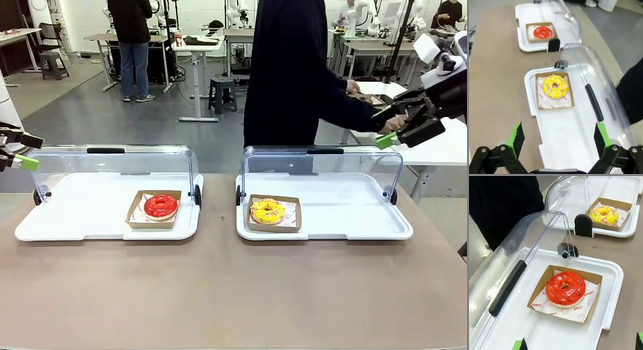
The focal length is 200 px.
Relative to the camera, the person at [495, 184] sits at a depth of 0.571 metres.
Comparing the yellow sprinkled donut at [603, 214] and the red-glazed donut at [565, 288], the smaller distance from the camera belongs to the red-glazed donut.
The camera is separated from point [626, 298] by 0.445 metres.
